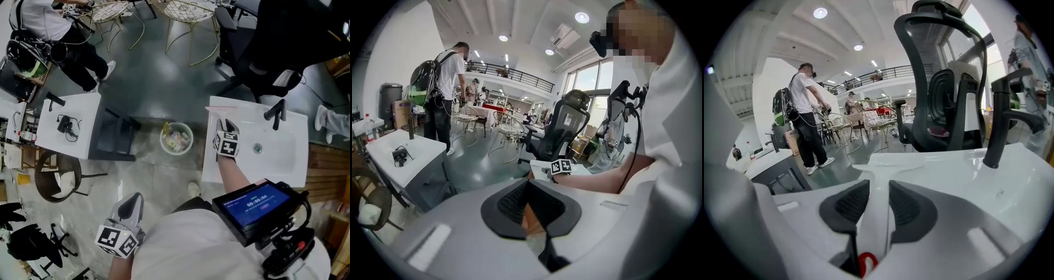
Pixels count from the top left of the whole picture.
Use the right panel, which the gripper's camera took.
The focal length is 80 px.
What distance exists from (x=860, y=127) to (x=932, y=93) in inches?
68.44

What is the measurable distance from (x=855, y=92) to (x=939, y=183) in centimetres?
642.8

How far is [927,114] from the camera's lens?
13.09 inches

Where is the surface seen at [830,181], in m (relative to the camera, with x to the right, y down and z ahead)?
(-0.548, 0.477, 0.781)

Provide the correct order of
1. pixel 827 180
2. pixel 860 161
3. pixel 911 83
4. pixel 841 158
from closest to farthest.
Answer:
1. pixel 827 180
2. pixel 860 161
3. pixel 841 158
4. pixel 911 83

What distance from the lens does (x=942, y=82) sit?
26.2 cm

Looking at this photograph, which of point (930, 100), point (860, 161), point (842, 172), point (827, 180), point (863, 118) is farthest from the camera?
point (863, 118)

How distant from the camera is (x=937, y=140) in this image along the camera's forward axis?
0.318 m

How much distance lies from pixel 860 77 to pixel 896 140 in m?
5.704

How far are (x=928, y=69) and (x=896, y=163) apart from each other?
0.374 m

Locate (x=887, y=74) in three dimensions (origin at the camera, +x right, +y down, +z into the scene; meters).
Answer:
(0.492, -4.168, 4.476)

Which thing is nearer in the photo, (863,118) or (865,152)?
(865,152)

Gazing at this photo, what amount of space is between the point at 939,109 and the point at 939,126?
0.267 feet

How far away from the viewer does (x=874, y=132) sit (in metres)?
2.509

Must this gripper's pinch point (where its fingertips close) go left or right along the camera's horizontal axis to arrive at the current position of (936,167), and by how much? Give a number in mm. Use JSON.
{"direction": "right", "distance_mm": 129}

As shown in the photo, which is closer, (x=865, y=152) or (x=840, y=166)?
(x=840, y=166)

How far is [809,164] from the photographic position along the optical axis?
0.916 metres

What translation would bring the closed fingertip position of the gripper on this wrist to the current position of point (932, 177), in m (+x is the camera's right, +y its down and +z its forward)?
(0.107, 0.021, 0.028)

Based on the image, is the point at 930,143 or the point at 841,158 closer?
the point at 930,143

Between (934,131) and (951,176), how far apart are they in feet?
0.887

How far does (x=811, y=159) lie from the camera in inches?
37.28

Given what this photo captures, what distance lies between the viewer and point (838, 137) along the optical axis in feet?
8.090

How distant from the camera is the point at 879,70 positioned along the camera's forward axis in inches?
178.47

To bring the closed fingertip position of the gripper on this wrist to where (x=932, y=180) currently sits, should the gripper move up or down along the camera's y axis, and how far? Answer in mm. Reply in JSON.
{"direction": "down", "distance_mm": 28}

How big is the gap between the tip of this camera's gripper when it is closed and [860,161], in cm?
110.4

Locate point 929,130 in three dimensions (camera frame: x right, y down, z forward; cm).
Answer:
(22.4, -3.7, 33.8)

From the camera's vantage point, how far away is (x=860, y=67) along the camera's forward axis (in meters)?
4.593
